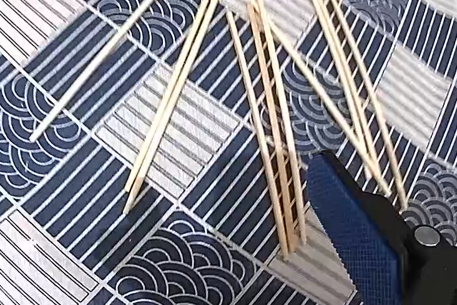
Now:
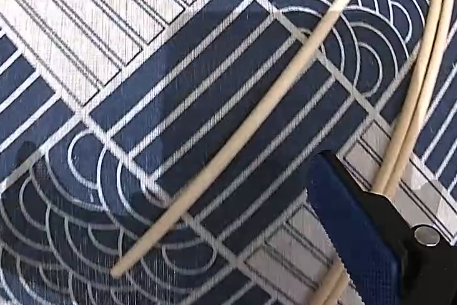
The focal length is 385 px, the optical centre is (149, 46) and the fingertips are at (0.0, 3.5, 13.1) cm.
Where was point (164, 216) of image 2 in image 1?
[52, 109]
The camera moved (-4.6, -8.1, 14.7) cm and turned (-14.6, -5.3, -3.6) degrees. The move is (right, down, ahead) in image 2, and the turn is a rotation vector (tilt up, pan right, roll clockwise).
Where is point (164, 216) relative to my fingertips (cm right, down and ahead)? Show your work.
Match in image 1: (52, 109)
Lens distortion: noticeable, but triangulation still works here
With the camera's turn undone = (52, 109) rotated by (14.6, 5.3, 3.6) degrees = (89, 5)
Disparity in y = 5 - 216 = -211 px
Pixels from centre = 5 - 46 = -41 px
Depth = (focal length · move down - pixels from centre · move ahead) / disparity = (385 · (-8.1) - (-41) · 14.7) / (-211) = (-3118.5 - (-602.7)) / (-211) = -2515.8 / (-211) = 11.9 cm
Right of the camera ≈ 0.5 cm
Down from the camera ≈ 5.6 cm
From the fingertips = (right, down, depth) - fingertips = (0.5, 5.6, 11.9) - (0.0, 3.5, 13.1) = (0.5, 2.1, -1.2) cm
Between the fingers? maybe
